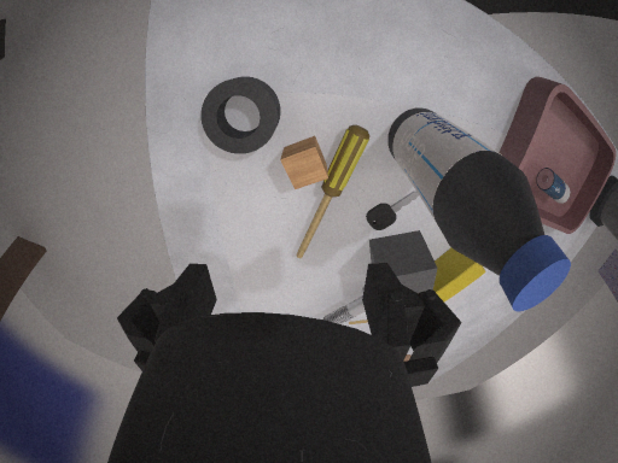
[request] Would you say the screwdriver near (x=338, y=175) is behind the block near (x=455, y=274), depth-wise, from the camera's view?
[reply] nope
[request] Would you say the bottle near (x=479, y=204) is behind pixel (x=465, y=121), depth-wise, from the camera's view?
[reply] nope
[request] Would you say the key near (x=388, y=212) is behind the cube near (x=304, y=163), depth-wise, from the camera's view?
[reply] yep
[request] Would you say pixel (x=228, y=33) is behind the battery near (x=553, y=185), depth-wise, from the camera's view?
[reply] nope
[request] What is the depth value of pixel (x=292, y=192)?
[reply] approx. 8.5 inches
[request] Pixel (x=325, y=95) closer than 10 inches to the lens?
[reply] yep
